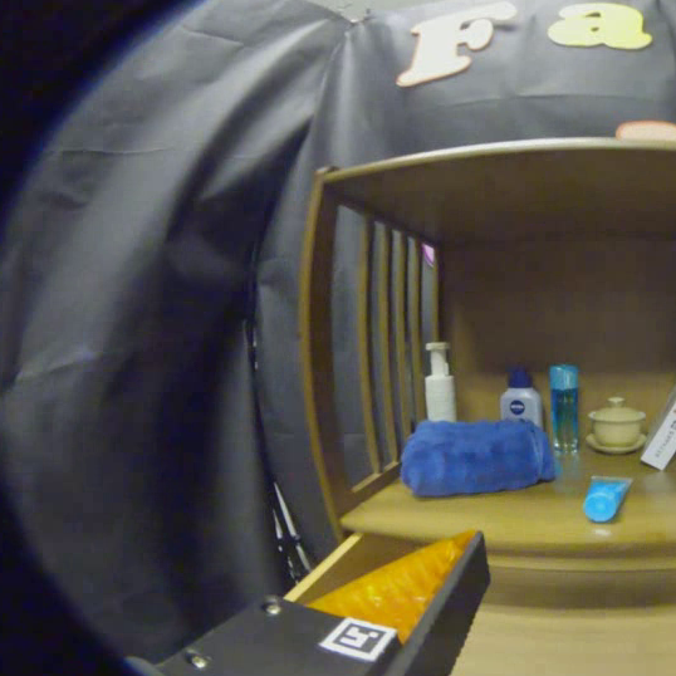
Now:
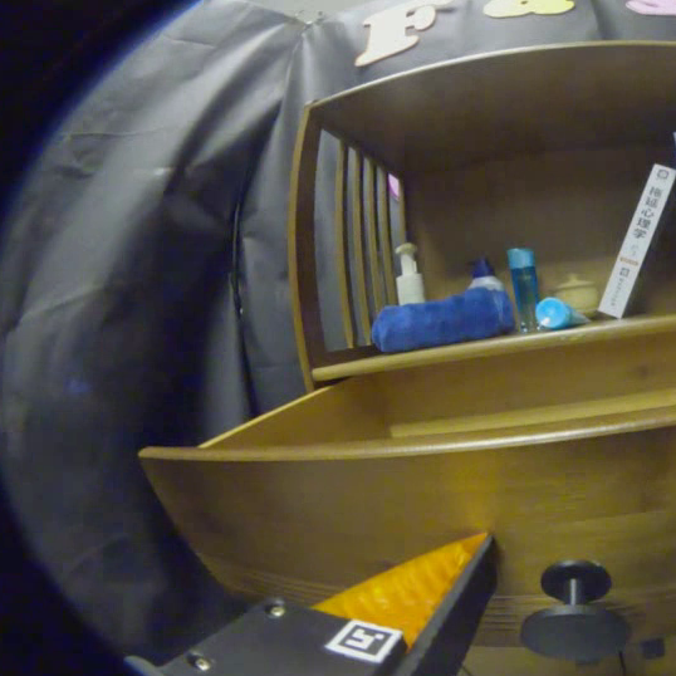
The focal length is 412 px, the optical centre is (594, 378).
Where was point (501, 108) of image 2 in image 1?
[564, 199]
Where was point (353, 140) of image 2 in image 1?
[380, 213]
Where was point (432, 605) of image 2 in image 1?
on the gripper
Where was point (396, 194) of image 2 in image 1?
[430, 268]
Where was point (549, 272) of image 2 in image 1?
[592, 386]
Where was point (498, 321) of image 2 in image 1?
[537, 474]
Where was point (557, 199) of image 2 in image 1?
[611, 297]
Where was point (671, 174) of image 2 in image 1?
out of view
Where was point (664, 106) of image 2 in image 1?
out of view
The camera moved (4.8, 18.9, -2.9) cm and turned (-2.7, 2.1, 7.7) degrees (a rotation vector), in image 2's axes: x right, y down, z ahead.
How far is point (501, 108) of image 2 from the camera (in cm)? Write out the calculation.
In image 1: (564, 199)
Lens distortion: too large to triangulate
Estimated depth ≈ 45.4 cm
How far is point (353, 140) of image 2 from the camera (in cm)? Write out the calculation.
In image 1: (380, 213)
Lens distortion: too large to triangulate
Estimated depth ≈ 42.4 cm
